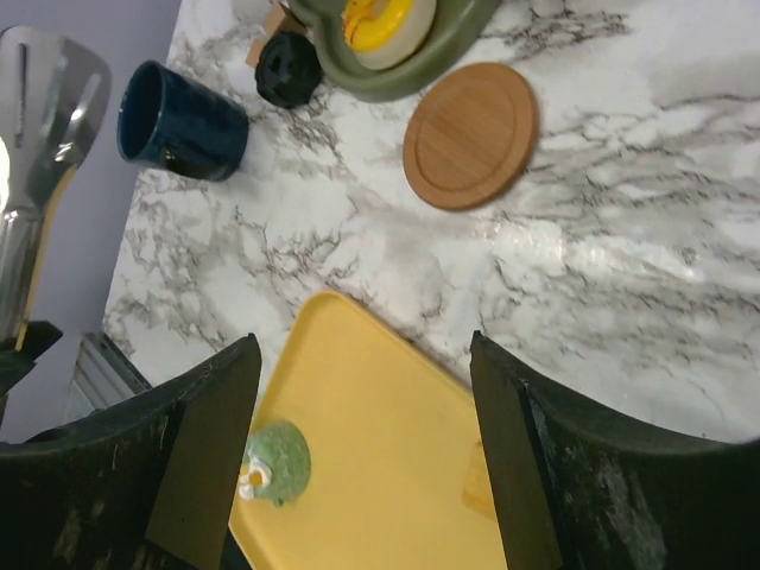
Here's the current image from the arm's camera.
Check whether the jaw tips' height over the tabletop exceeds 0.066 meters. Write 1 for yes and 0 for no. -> 1
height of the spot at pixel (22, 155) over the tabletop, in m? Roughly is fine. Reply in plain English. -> It's 0.19 meters up.
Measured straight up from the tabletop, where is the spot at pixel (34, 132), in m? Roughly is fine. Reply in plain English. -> It's 0.19 meters up.
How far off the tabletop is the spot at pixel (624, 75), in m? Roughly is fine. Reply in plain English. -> It's 0.00 meters up.
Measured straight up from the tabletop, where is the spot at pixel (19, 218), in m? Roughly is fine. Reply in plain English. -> It's 0.19 meters up.
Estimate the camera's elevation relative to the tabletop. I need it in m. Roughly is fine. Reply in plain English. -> It's 0.24 meters up.
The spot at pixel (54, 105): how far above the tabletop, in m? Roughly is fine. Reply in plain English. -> Its height is 0.18 meters.
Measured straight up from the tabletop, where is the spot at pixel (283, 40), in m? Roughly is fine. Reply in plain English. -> It's 0.03 meters up.
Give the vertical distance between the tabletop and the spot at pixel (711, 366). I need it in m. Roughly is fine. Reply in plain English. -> Its height is 0.00 meters.
